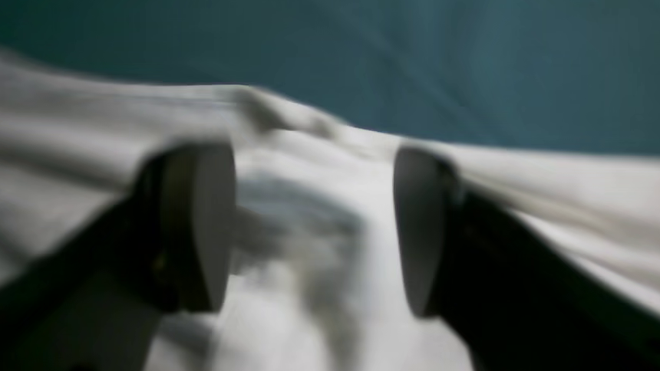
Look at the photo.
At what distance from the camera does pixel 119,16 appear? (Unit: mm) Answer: Approx. 385 millimeters.
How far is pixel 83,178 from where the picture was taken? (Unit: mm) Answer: Approx. 324 millimeters.
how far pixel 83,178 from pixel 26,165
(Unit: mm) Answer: Approx. 66 millimeters.
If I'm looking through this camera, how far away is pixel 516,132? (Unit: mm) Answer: Approx. 250 millimeters.
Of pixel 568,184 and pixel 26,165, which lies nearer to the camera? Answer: Pixel 568,184.
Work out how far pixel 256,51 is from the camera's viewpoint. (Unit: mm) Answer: Approx. 328 millimeters.
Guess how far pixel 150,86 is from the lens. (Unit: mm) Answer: Approx. 345 millimeters.
